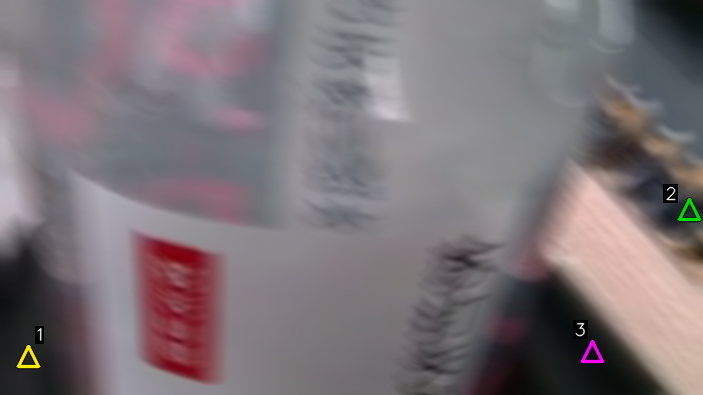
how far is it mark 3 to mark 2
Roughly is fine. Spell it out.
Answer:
Five feet.
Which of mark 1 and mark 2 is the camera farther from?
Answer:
Mark 2.
